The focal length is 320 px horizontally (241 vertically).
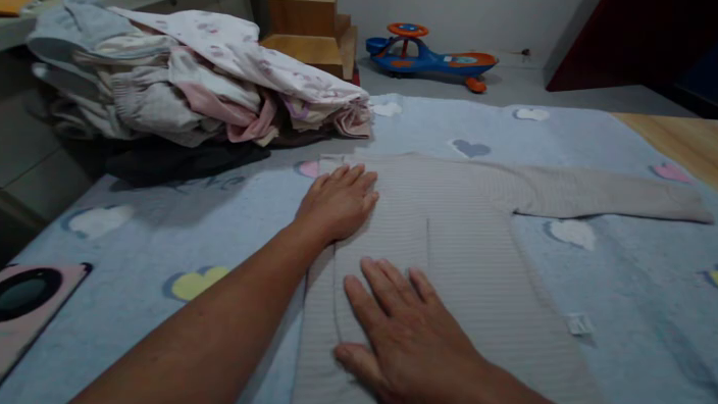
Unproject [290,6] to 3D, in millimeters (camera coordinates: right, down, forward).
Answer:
(-199, -698, 733)

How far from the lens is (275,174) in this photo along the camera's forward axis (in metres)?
0.508

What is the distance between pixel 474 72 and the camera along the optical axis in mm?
1718

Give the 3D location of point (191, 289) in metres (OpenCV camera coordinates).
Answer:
(-0.173, 0.113, 0.398)

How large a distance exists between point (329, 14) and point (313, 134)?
0.581 m

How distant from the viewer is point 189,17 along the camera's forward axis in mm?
397

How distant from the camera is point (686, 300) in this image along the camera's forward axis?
364mm

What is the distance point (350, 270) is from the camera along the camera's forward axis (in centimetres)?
39.4

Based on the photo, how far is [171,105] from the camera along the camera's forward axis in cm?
35.1

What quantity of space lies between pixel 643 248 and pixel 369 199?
1.159ft

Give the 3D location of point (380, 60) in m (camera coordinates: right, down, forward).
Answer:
(0.122, -1.119, 1.703)

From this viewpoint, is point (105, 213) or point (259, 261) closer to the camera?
point (259, 261)

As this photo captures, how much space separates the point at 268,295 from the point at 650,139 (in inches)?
29.82

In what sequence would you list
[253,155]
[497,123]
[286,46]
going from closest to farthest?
[253,155]
[497,123]
[286,46]

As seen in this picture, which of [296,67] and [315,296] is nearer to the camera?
[315,296]

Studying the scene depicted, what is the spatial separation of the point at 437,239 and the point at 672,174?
0.455 meters

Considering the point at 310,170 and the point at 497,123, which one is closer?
the point at 310,170

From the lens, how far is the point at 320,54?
73.3 cm

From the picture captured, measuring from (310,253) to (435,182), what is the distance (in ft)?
0.758

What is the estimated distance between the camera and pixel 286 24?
774 mm

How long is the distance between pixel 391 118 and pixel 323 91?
0.199 m

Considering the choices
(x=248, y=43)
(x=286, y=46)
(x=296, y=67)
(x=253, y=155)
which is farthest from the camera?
(x=286, y=46)

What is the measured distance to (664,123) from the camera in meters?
0.636
